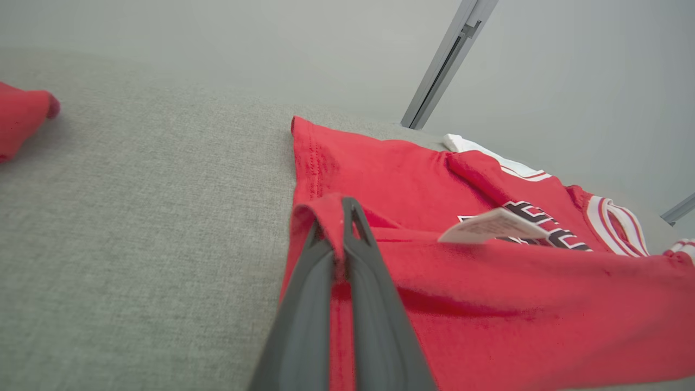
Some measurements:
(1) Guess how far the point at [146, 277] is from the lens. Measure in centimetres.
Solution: 12.3 cm
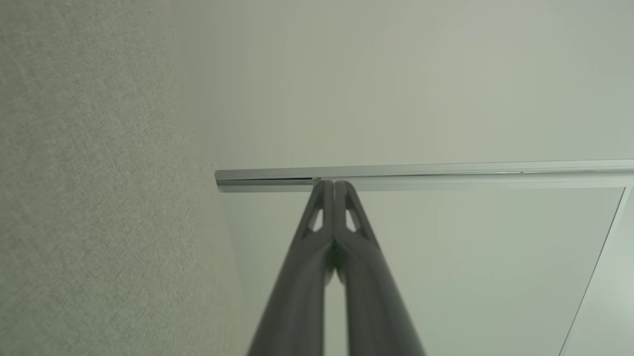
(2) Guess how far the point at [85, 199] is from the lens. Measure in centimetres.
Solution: 20.5 cm
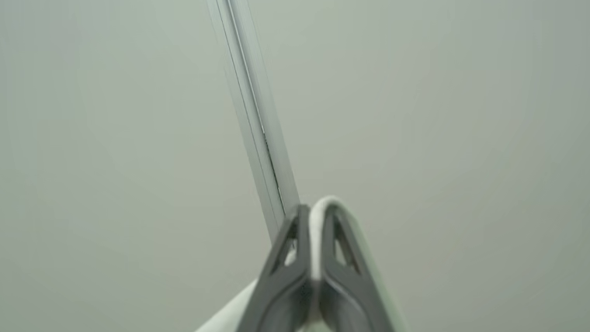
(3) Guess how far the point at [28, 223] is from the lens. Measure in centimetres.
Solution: 77.5 cm
